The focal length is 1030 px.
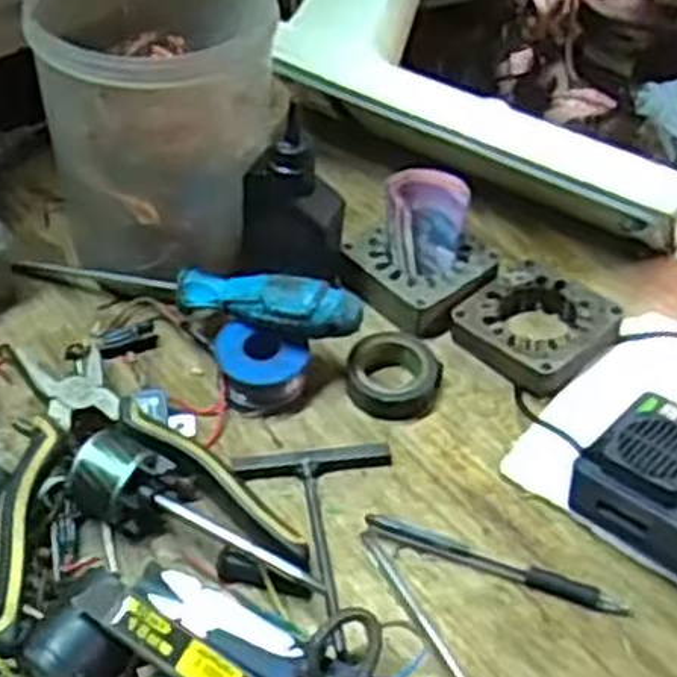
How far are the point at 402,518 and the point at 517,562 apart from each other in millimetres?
63

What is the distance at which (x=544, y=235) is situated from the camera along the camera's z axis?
2.365 feet

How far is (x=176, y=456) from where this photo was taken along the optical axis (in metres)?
0.54

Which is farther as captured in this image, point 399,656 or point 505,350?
point 505,350

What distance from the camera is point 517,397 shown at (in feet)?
1.99

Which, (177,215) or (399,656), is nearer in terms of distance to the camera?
(399,656)

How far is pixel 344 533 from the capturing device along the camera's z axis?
54.8 cm

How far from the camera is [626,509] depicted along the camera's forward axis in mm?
524

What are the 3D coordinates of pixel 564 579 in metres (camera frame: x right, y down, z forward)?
(0.113, 0.121, 0.528)

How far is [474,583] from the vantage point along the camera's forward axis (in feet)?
1.75

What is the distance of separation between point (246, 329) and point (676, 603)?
27.2cm

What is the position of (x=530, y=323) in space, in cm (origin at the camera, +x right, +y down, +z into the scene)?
(11.7, -0.9, 65.0)

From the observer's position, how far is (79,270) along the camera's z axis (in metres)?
0.67

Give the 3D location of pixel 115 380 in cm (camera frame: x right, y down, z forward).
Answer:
(-13.4, 2.6, 61.1)

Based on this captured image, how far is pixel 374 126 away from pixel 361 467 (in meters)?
0.26

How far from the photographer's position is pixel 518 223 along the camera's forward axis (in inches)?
28.73

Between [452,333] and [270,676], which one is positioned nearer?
[270,676]

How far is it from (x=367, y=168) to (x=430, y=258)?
4.44 inches

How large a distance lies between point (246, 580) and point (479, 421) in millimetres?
171

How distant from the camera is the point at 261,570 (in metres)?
0.51

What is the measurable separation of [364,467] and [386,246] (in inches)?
5.82
